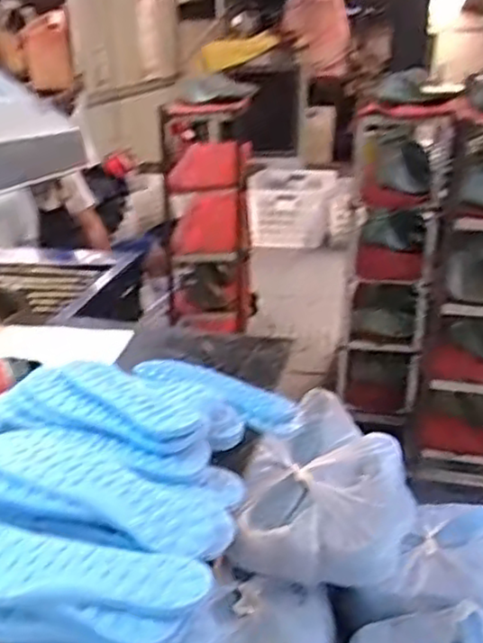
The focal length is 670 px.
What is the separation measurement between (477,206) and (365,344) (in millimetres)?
540

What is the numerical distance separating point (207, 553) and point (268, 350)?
59.4 centimetres

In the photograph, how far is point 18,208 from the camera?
2.589 meters

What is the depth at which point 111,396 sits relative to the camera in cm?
75.0

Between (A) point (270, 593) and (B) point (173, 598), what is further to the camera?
(A) point (270, 593)

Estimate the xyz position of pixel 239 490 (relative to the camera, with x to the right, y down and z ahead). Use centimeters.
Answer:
(-0.2, 17.5, 68.0)

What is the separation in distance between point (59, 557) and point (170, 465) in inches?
7.33

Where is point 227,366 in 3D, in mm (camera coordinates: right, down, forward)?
(-23, 74, 1051)

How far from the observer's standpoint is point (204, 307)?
7.672 feet

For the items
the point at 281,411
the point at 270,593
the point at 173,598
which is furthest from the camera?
the point at 270,593

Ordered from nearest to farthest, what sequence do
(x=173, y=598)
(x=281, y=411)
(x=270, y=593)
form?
1. (x=173, y=598)
2. (x=281, y=411)
3. (x=270, y=593)

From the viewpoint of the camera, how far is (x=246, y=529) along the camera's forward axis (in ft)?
3.313

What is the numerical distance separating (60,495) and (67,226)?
2.288m

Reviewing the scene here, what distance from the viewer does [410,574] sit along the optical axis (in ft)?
3.863

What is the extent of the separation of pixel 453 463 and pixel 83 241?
1.674 m

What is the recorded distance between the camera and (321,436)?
3.741 feet

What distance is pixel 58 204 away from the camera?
2.695 meters

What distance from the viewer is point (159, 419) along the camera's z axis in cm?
71.2

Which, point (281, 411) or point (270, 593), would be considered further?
point (270, 593)

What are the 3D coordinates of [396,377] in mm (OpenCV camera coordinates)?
(601, 229, 2657)

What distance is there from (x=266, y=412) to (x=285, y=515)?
0.243m

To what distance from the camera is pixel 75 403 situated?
29.87 inches
